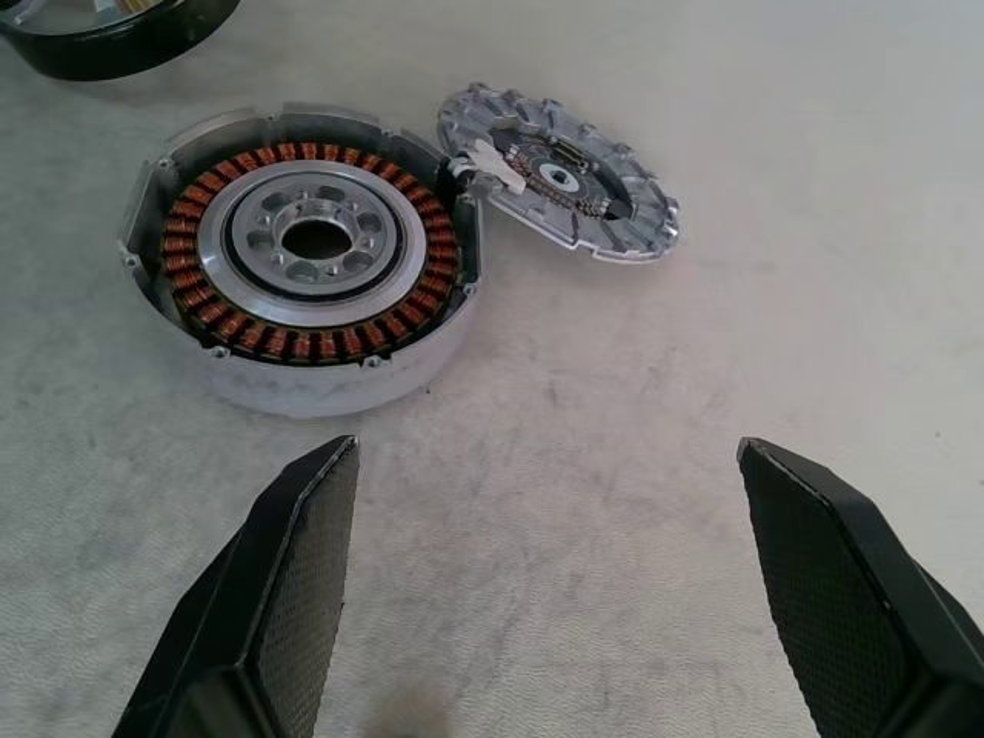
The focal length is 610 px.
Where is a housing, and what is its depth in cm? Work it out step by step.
Position in the image: (309, 252)
Opposite edges: (123, 260), (478, 260)
Apparent size = 478 - 123 = 355 px
Real size ≈ 8.8 cm
Depth = focal length * real size / apparent size = 610 * 8.8 / 355 = 15.1 cm
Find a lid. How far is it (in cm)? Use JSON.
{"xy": [560, 172], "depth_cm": 21.0}
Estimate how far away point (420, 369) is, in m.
0.159
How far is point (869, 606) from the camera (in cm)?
6.7
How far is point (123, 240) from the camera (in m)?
0.143
